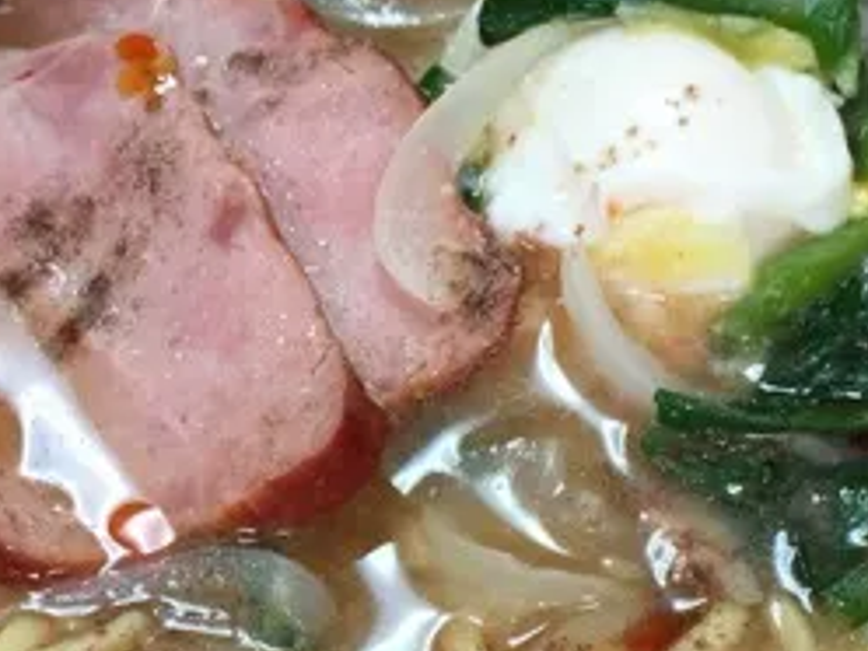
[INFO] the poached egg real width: 3.7 cm
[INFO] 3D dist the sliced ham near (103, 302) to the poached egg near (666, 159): 5.8 cm
